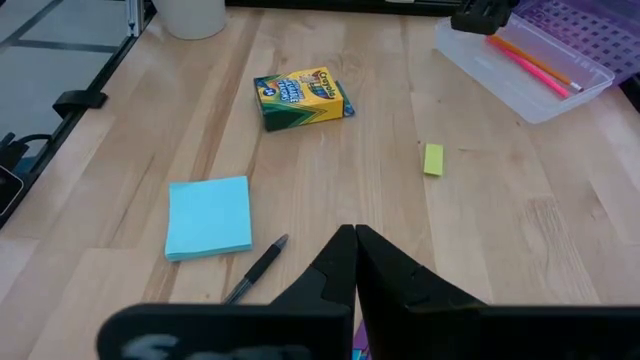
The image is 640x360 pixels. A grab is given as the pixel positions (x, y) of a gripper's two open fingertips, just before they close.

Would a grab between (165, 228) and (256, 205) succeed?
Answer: Yes

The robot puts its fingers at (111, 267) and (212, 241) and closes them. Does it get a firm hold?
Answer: No

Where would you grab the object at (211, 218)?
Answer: [[165, 224], [258, 211]]

